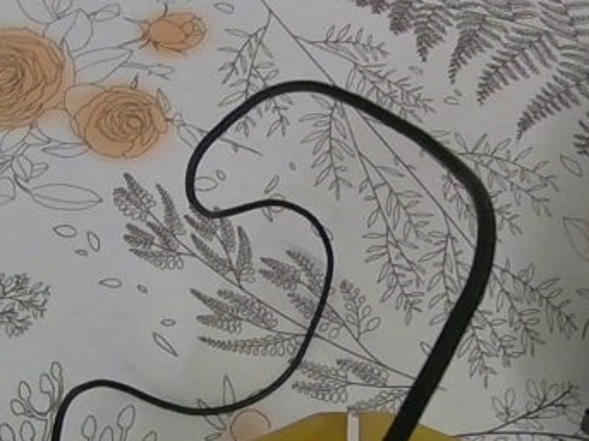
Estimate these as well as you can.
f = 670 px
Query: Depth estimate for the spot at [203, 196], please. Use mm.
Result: Around 208 mm
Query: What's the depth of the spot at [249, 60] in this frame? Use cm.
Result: Around 23.0 cm
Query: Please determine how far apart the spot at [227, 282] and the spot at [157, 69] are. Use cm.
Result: Around 7.9 cm
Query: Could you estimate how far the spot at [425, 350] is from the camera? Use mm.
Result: Around 193 mm
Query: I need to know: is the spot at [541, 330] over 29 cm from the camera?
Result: Nope
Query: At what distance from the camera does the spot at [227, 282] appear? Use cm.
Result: Around 19.7 cm
